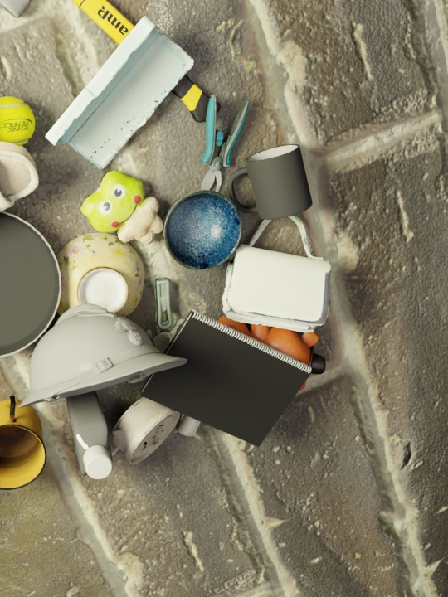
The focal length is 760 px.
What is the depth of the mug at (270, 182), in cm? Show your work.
Endpoints: (229, 185), (308, 185)
Physical size ≈ 11.4 cm
Apparent size = 308 - 229 = 79 px
Depth = focal length * physical size / apparent size = 760 * 11.4 / 79 = 109.7 cm
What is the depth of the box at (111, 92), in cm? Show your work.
Endpoints: (169, 37), (74, 150)
Physical size ≈ 19.2 cm
Apparent size = sqrt((169 - 74)^2 + (150 - 37)^2) = 148 px
Depth = focal length * physical size / apparent size = 760 * 19.2 / 148 = 98.6 cm
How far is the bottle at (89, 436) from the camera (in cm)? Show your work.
Endpoints: (83, 394), (99, 479)
Physical size ≈ 12.3 cm
Apparent size = sqrt((99 - 83)^2 + (479 - 394)^2) = 86 px
Depth = focal length * physical size / apparent size = 760 * 12.3 / 86 = 108.7 cm
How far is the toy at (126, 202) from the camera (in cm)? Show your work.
Endpoints: (100, 182), (162, 232)
Physical size ≈ 11.1 cm
Apparent size = sqrt((162 - 100)^2 + (232 - 182)^2) = 80 px
Depth = focal length * physical size / apparent size = 760 * 11.1 / 80 = 105.5 cm
